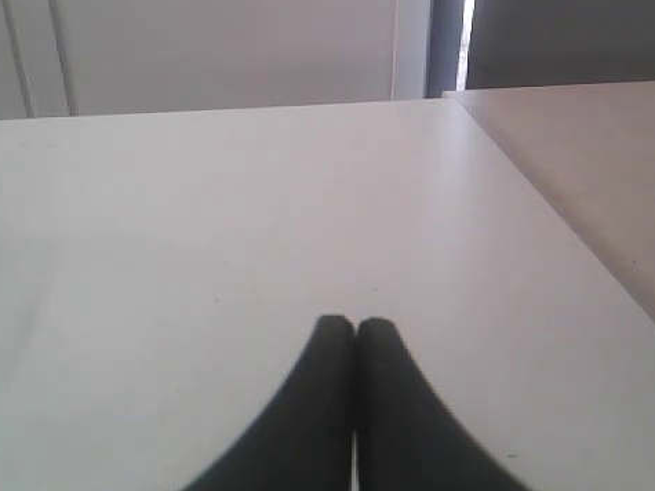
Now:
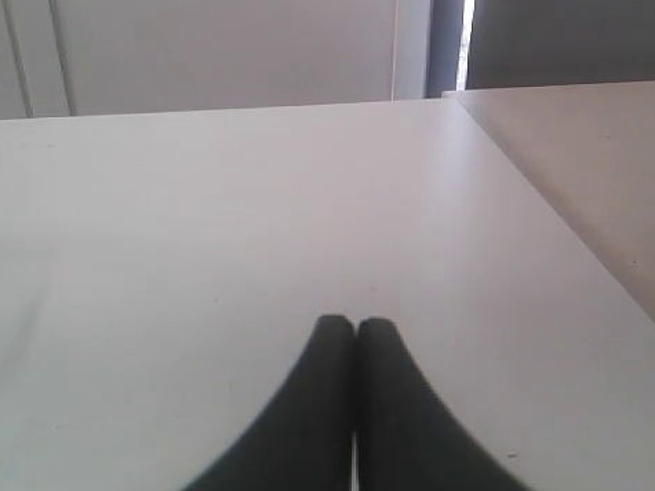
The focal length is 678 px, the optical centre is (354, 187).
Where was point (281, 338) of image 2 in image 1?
[281, 340]
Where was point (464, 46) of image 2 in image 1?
[464, 45]
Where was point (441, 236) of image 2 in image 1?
[442, 237]
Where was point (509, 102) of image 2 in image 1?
[509, 102]
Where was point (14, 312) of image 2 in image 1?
[13, 314]
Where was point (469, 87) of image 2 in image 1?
[469, 87]
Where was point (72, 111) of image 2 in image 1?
[72, 110]
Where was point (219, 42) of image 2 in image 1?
[219, 41]
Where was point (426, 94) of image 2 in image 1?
[426, 94]
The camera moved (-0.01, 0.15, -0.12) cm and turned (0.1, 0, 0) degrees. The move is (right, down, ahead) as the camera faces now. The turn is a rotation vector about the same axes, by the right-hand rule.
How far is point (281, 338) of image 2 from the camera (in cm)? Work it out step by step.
Same point in image 1: (281, 340)
Lens distortion: small
Without the rotation = (281, 340) rotated by (-0.1, 0, 0) degrees = (281, 341)
Shift in y = 341 - 338 = 3 px, too small to triangulate
Depth ≈ 40.0 cm
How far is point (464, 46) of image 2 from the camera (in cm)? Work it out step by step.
Same point in image 1: (464, 45)
Lens distortion: small
Without the rotation = (464, 45) rotated by (-0.1, 0, 0) degrees = (464, 46)
Shift in x = 464 - 464 = 0 px, too small to triangulate
Depth ≈ 105.1 cm
